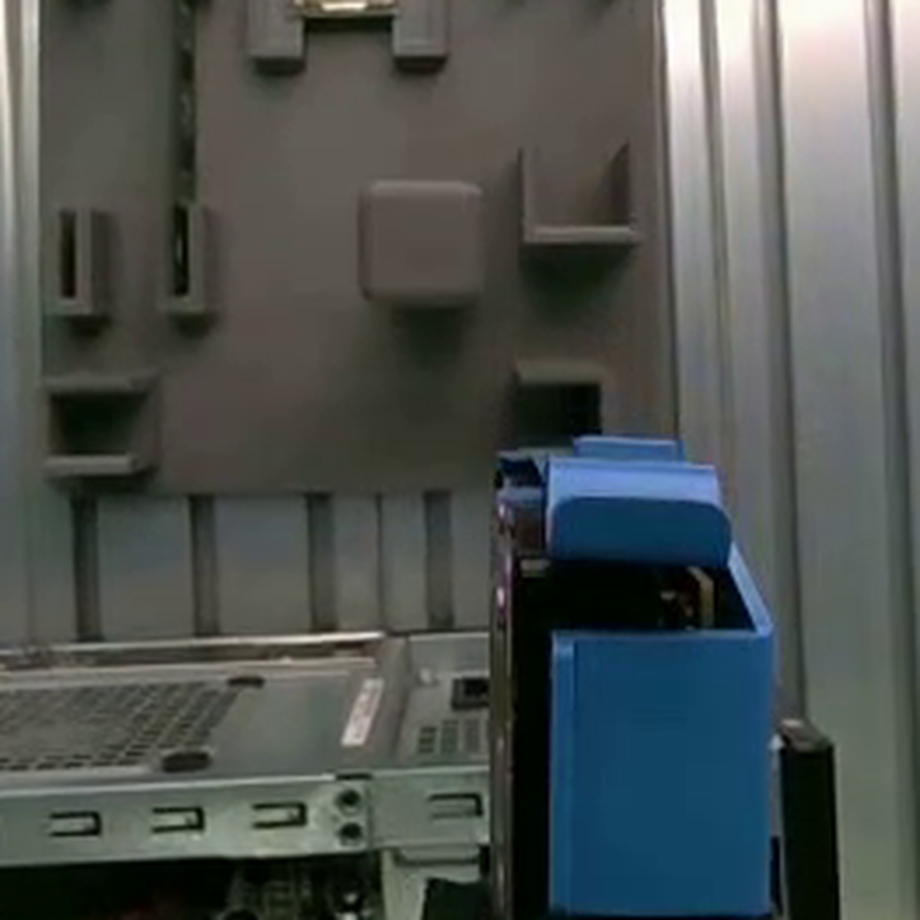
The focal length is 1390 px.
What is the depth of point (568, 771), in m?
0.122
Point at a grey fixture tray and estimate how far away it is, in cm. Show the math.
Pixel: (358, 82)
Endpoints: (45, 176), (664, 166)
Size in pixels = sqrt((664 - 45)^2 + (176 - 166)^2) = 619 px
Real size ≈ 20.6 cm
Depth = focal length * real size / size in pixels = 1390 * 20.6 / 619 = 46.3 cm
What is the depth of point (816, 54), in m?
0.476
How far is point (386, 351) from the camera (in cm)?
46.4
